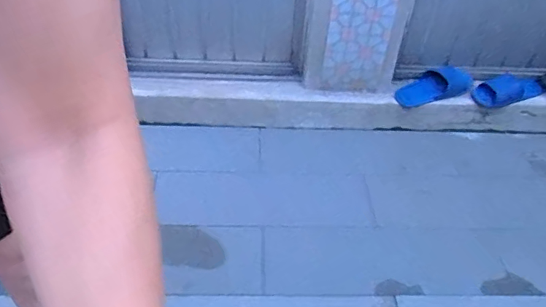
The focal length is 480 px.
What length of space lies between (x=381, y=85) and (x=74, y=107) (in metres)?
1.44

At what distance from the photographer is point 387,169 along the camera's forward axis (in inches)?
62.59

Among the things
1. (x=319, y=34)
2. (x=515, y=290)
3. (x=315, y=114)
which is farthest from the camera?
(x=315, y=114)

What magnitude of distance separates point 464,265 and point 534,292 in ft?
0.55

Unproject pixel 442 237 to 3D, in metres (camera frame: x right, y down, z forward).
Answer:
(0.482, 0.240, 1.358)

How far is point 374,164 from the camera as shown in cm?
160.4

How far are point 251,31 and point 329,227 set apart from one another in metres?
0.67

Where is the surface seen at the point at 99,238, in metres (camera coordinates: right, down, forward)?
(-0.093, 0.046, 0.255)

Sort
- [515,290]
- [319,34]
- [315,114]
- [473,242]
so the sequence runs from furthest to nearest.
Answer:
1. [315,114]
2. [319,34]
3. [473,242]
4. [515,290]

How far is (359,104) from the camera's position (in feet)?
5.28

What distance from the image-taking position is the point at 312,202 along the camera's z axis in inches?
58.69

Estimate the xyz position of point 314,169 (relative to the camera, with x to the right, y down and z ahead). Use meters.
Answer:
(0.135, 0.051, 1.560)

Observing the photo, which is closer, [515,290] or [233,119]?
[515,290]

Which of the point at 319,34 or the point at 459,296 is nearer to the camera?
the point at 459,296

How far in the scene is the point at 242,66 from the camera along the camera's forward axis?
1.62m

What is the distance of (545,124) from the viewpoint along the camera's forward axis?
1630 mm

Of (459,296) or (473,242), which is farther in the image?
(473,242)

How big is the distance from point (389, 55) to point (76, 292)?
1414 mm

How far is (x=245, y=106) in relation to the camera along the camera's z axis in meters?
1.63

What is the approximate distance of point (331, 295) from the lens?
3.889ft

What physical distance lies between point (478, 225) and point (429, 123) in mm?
387

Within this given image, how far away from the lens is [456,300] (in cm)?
115.4

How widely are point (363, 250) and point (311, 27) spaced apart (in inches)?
27.06
